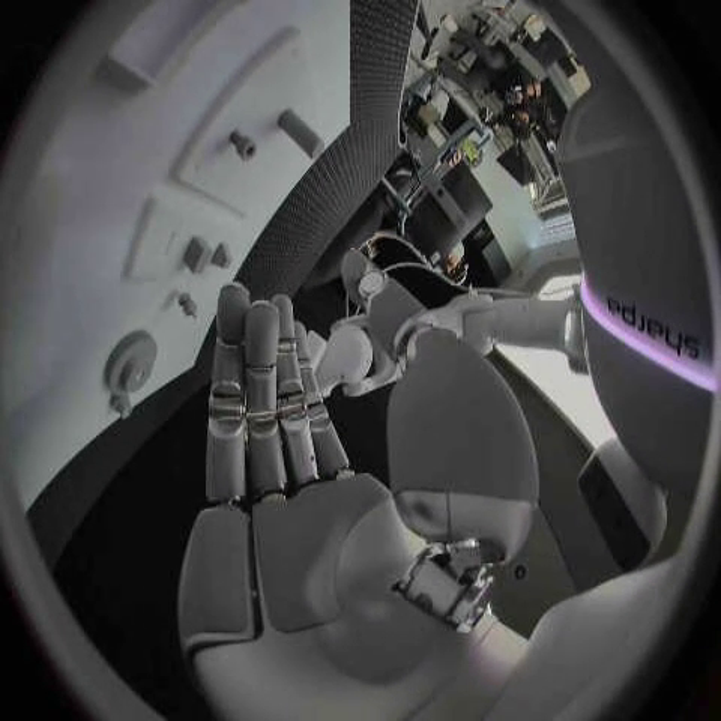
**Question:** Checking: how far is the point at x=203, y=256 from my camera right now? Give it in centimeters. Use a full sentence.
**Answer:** The distance between the lens and the point at x=203, y=256 is 13.3 cm.

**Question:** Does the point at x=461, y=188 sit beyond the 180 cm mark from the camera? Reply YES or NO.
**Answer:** NO

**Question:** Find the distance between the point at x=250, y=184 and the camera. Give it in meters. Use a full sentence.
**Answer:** Along the camera's viewing axis, the point at x=250, y=184 is 0.146 m out.

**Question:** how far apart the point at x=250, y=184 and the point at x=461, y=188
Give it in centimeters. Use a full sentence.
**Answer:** The segment joining the point at x=250, y=184 and the point at x=461, y=188 has a length of 123.1 cm.

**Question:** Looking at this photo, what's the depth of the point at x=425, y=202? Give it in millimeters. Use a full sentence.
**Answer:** The range from the camera to the point at x=425, y=202 is 986 mm.

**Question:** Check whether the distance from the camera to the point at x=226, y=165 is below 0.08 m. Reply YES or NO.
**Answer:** NO

